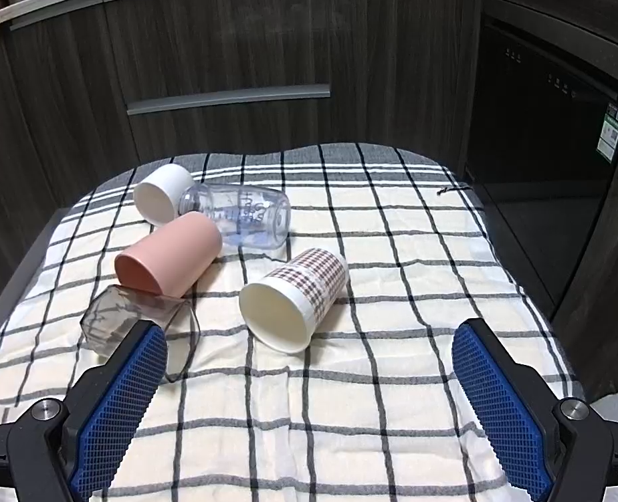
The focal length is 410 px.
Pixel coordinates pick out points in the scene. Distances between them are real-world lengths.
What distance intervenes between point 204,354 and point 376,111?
92.4cm

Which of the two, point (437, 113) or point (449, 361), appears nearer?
point (449, 361)

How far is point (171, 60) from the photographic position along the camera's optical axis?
0.985m

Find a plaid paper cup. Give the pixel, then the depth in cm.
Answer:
(293, 297), 32.8 cm

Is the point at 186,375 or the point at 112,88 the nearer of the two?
the point at 186,375

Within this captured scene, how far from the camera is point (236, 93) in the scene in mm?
1058

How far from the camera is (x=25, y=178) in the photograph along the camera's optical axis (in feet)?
3.578

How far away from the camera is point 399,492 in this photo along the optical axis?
25.9 centimetres

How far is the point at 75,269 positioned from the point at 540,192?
0.840 meters

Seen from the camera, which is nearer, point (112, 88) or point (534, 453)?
point (534, 453)

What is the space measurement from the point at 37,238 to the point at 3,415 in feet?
3.620

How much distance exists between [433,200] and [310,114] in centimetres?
67.0

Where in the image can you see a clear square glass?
(123, 319)

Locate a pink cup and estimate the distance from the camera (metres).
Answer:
(168,254), 0.384 metres

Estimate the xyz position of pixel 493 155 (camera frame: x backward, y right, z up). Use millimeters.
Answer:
(-967, 479, 239)

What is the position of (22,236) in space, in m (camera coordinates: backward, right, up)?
(-1.089, -0.917, 0.026)

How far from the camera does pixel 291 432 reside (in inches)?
11.96

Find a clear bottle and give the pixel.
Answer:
[243, 216]

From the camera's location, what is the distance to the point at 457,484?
0.256 m

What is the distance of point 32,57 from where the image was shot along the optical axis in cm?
92.9

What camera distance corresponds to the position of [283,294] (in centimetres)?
32.7

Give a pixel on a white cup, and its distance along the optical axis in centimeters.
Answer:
(163, 192), 48.3 centimeters

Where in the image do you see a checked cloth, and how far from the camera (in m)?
(370, 450), 0.288 m
